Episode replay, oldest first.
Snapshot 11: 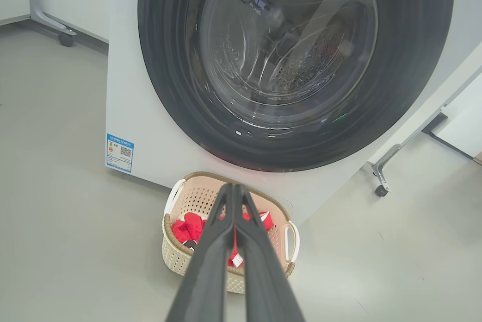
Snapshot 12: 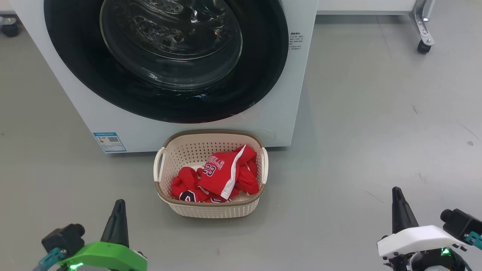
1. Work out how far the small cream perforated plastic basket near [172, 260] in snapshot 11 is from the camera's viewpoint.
40.3 centimeters
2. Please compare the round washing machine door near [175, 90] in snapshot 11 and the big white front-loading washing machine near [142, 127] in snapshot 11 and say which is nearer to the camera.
The round washing machine door
